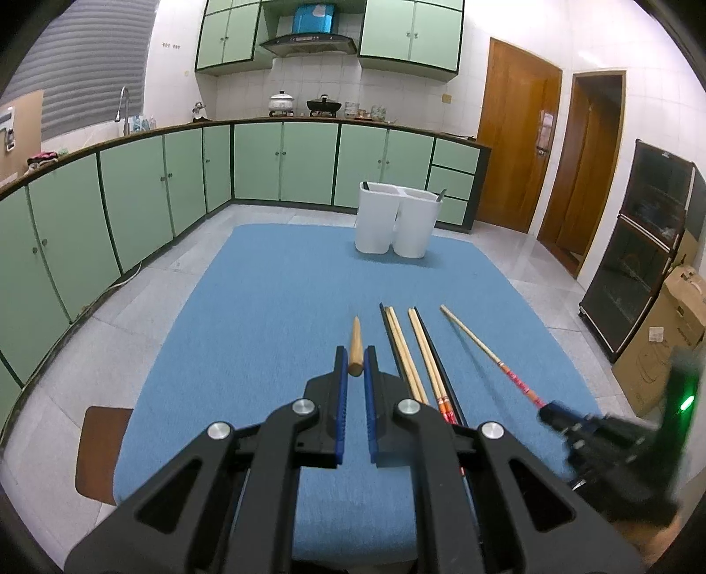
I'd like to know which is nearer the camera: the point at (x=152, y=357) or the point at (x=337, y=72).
The point at (x=152, y=357).
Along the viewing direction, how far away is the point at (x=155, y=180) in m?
Approx. 1.2 m.
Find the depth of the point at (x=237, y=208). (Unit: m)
Approx. 2.2 m.
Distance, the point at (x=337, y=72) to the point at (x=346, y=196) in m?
Approx. 1.3 m.
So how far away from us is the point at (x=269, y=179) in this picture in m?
Approx. 2.1 m.
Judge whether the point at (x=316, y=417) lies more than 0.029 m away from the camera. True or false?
True.
